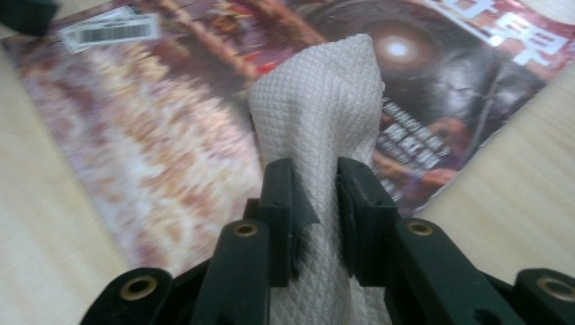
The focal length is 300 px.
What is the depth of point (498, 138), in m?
0.148
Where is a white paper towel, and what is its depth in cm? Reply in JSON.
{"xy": [316, 99], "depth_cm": 9.5}
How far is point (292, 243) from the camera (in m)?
0.076
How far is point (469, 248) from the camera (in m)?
0.120
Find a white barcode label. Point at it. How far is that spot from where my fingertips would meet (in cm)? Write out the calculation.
Where the fingertips would meet: at (310, 179), depth ≈ 11.2 cm
White barcode label: at (121, 30), depth ≈ 15.0 cm
Ahead = object depth − fingertip depth = 15.0 − 11.2 = 3.8 cm
Right of the fingertips ≈ -9.4 cm
Down from the fingertips ≈ -7.4 cm
Straight-line distance = √(ahead² + right² + down²) = √(3.8² + (-9.4)² + (-7.4)²) = 12.6 cm
